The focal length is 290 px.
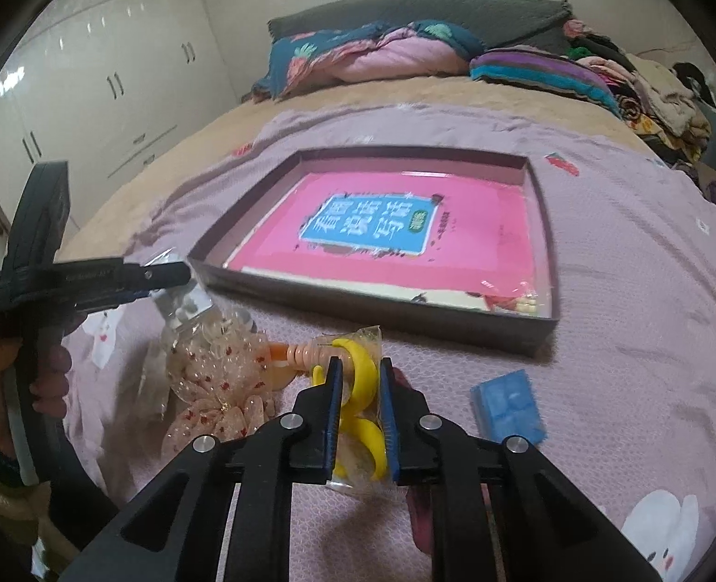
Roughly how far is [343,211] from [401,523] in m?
0.277

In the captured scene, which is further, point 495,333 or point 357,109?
point 357,109

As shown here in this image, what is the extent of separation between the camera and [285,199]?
1.129 ft

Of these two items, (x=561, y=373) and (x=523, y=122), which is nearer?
(x=561, y=373)

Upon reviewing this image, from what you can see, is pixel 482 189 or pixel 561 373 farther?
pixel 482 189

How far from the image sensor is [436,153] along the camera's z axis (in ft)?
0.986

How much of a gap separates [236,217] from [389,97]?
0.670 metres

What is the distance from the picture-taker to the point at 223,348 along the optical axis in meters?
0.177

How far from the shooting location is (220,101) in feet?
6.822

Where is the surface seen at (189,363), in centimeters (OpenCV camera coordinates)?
(-11.7, 5.0, 16.8)

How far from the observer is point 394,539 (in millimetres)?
104

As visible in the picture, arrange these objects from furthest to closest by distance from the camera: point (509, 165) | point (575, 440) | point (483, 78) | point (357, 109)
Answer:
point (483, 78) > point (357, 109) > point (509, 165) > point (575, 440)

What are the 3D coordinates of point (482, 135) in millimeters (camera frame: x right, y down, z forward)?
(203, -255, 384)

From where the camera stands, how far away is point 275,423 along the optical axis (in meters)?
0.072

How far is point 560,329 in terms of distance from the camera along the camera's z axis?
159mm

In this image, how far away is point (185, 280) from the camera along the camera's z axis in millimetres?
190

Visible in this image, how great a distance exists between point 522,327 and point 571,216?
0.600 ft

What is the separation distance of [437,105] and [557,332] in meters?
0.556

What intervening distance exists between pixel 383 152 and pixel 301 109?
685mm

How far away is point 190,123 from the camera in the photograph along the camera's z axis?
188.6 centimetres

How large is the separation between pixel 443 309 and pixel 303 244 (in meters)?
0.163

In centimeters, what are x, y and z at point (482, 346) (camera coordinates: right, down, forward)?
(7.8, 3.5, 16.5)

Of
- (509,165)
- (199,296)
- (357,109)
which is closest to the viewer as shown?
(199,296)
